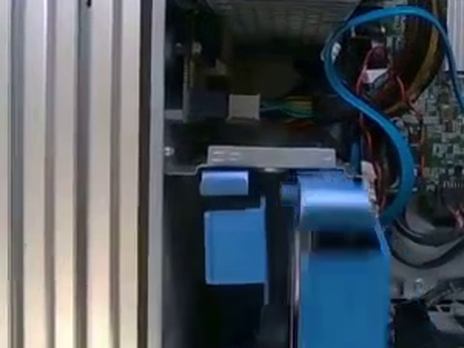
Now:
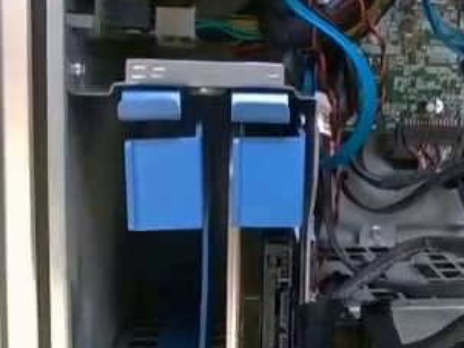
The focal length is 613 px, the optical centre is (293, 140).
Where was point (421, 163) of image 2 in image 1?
[459, 222]
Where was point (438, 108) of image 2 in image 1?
out of view
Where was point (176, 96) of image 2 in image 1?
[245, 175]
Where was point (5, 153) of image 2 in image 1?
[90, 211]
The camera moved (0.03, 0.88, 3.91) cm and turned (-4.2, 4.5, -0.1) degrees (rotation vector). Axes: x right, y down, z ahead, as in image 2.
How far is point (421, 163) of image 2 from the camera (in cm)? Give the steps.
Same point in image 1: (459, 222)
Lens distortion: small
With the camera's turn undone = (459, 222) rotated by (4.2, -4.5, 0.1) degrees = (407, 176)
Parallax in x = 407 - 421 = -14 px
Pixels from centre = 407 - 293 = 114 px
Depth = (focal length * move right - pixels from centre * move ahead) / parallax = (613 * 0.03 - 114 * 3.91) / (-14) = (18.39 - 445.74) / (-14) = -427.35 / (-14) = 30.5 cm
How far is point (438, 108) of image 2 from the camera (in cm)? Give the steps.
Same point in image 1: out of view, so can't triangulate
Estimated depth ≈ 31.7 cm
